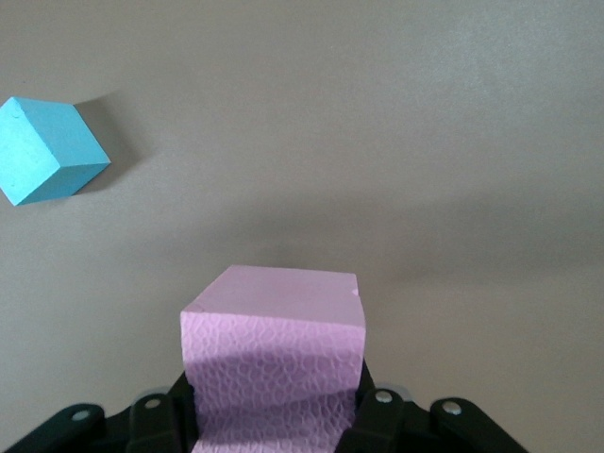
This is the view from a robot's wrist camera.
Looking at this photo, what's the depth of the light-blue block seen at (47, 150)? Roughly 27.0 cm.
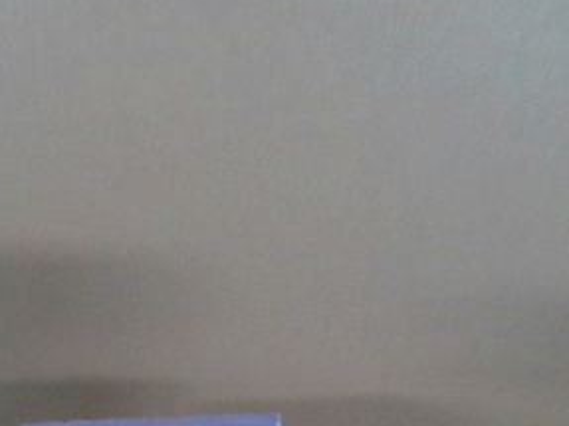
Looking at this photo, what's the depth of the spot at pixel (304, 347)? Roughly 24.7 cm.
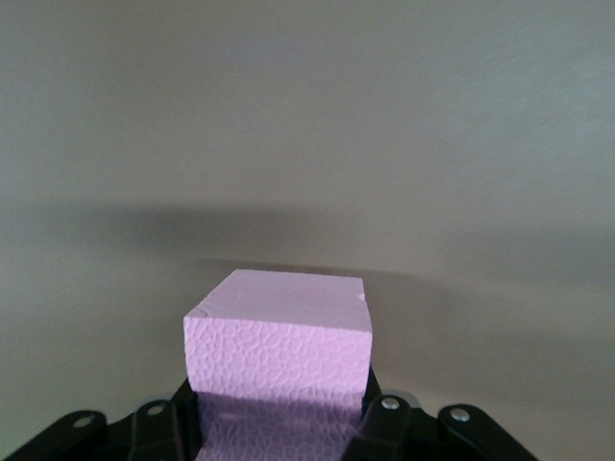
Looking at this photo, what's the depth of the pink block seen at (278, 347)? Roughly 11.8 cm.
